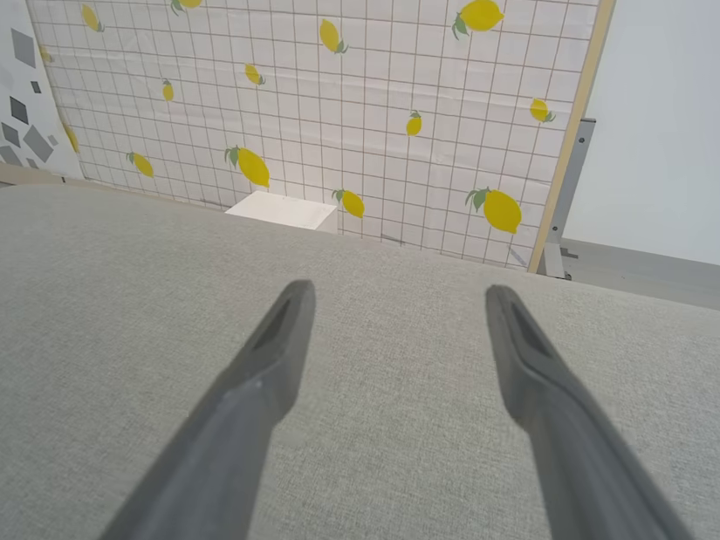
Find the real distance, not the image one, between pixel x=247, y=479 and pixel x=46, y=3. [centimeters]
approx. 131.7 cm
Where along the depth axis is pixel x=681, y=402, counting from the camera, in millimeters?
approx. 282 mm
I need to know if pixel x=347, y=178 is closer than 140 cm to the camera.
yep
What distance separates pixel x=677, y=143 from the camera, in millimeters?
approx. 830 mm
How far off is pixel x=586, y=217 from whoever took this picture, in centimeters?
approx. 97.8 cm
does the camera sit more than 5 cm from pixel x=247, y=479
yep
